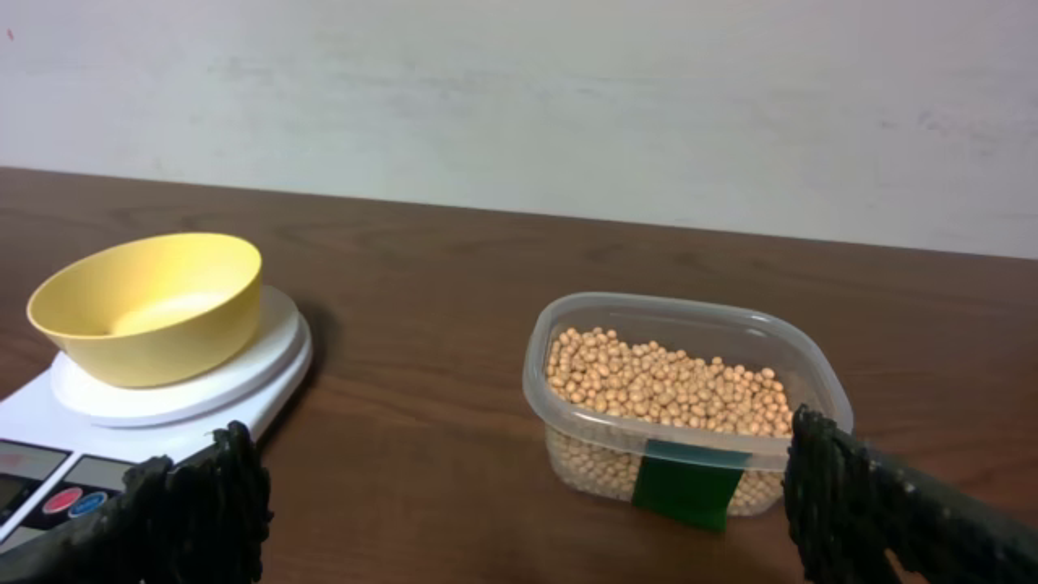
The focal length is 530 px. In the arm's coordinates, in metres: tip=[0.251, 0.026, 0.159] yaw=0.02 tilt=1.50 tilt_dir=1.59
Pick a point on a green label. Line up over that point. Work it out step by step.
Green label: at (683, 489)
Where the gripper would land: below the image
Gap right in the image ~ 0.086 m
Gap up in the image ~ 0.114 m
Image right, in the arm's axes = (cos(yaw), sin(yaw)) = (cos(0.02), sin(0.02)) = (1.000, 0.020)
Image up, in the arm's axes = (-sin(yaw), cos(yaw)) = (-0.020, 1.000)
Move = gap right * image right + gap up * image up = 0.086 * (1.000, 0.020) + 0.114 * (-0.020, 1.000) = (0.084, 0.116) m
Goal = tip + move = (0.251, 0.026) + (0.084, 0.116) = (0.335, 0.142) m
Distance to move = sqrt(0.084**2 + 0.116**2) = 0.143 m
Lined up before moving (within 0.02 m)? 0.143 >= 0.02, so no
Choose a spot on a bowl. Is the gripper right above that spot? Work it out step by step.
Bowl: at (146, 309)
Where the gripper would land: below the image
Gap right in the image ~ -0.243 m
Gap up in the image ~ 0.227 m
Image right, in the arm's axes = (cos(yaw), sin(yaw)) = (cos(0.02), sin(0.02)) = (1.000, 0.020)
Image up, in the arm's axes = (-sin(yaw), cos(yaw)) = (-0.020, 1.000)
Move = gap right * image right + gap up * image up = -0.243 * (1.000, 0.020) + 0.227 * (-0.020, 1.000) = (-0.248, 0.222) m
Goal = tip + move = (0.251, 0.026) + (-0.248, 0.222) = (0.003, 0.248) m
Distance to move = sqrt((-0.248)**2 + 0.222**2) = 0.333 m
Lined up (within 0.02 m)? 0.333 >= 0.02, so no
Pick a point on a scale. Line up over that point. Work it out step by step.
Scale: at (85, 429)
Where the gripper would land: below the image
Gap right in the image ~ -0.238 m
Gap up in the image ~ 0.150 m
Image right, in the arm's axes = (cos(yaw), sin(yaw)) = (cos(0.02), sin(0.02)) = (1.000, 0.020)
Image up, in the arm's axes = (-sin(yaw), cos(yaw)) = (-0.020, 1.000)
Move = gap right * image right + gap up * image up = -0.238 * (1.000, 0.020) + 0.150 * (-0.020, 1.000) = (-0.241, 0.145) m
Goal = tip + move = (0.251, 0.026) + (-0.241, 0.145) = (0.010, 0.171) m
Distance to move = sqrt((-0.241)**2 + 0.145**2) = 0.281 m
Lined up before moving (within 0.02 m)? 0.281 >= 0.02, so no
